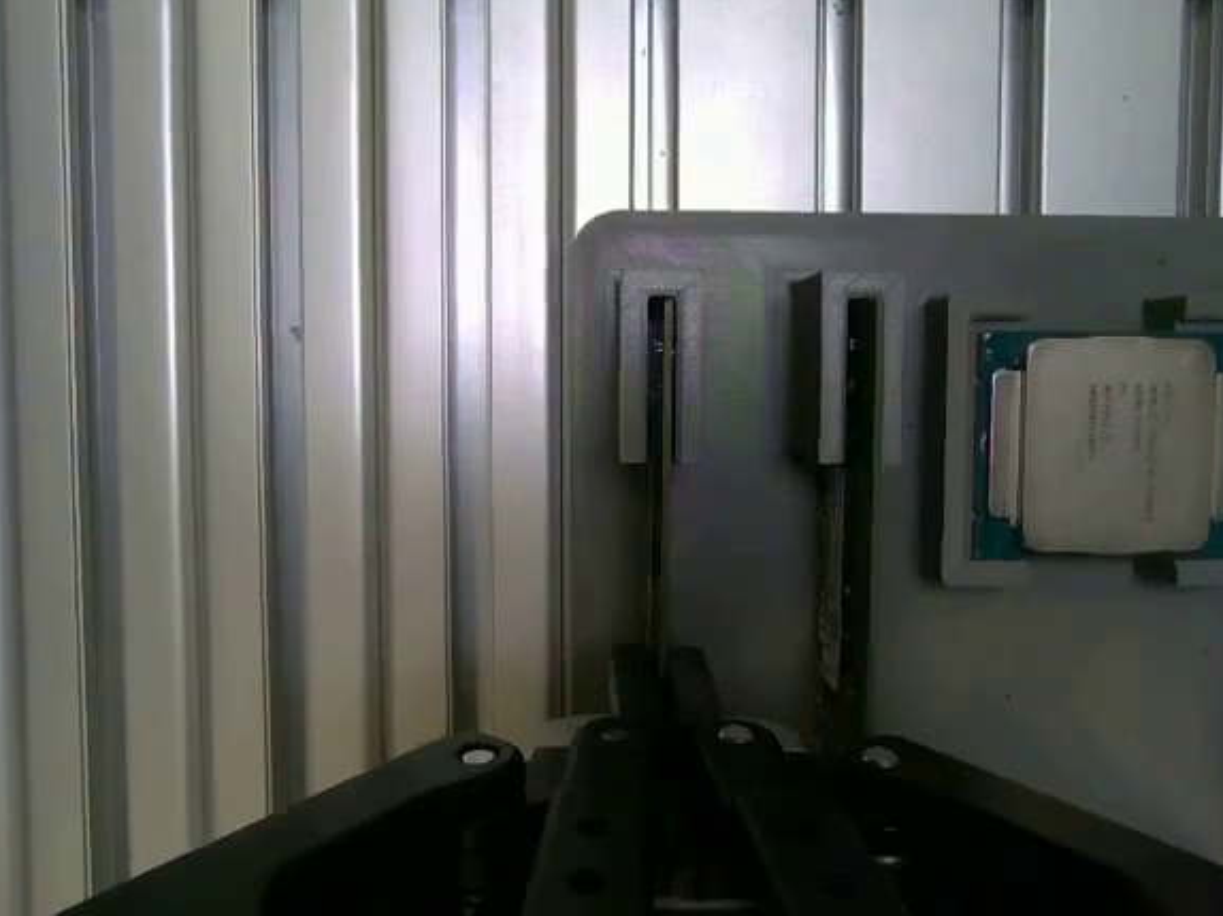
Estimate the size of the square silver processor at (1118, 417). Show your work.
True span: about 4.2 cm
Endpoints: (1118, 337), (1118, 554)
Span in pixels = 554 - 337 = 217 px
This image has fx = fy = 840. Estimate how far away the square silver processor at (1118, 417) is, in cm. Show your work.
Depth = focal length * true span / span in pixels = 840 * 4.2 / 217 = 16.3 cm
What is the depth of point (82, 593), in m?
0.177
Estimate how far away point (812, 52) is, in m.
0.175
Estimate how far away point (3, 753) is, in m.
0.178
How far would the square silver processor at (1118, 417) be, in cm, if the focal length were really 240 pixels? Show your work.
Depth = focal length * true span / span in pixels = 240 * 4.2 / 217 = 4.6 cm
